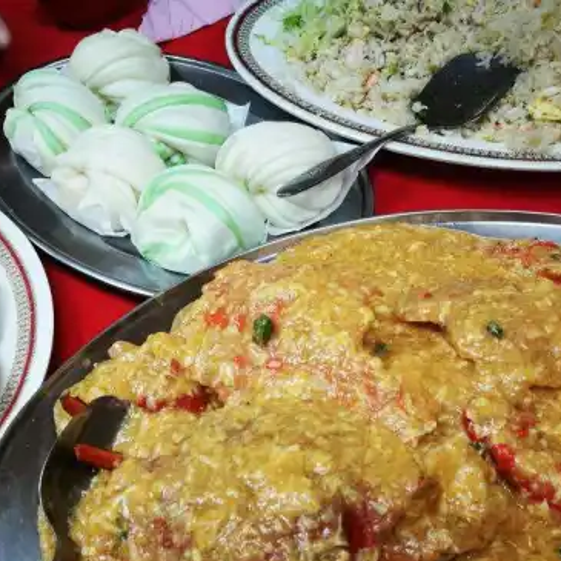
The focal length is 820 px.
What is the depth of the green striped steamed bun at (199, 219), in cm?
44.8
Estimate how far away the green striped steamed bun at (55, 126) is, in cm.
51.7
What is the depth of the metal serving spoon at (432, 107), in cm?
52.7
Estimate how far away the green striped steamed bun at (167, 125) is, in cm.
50.4
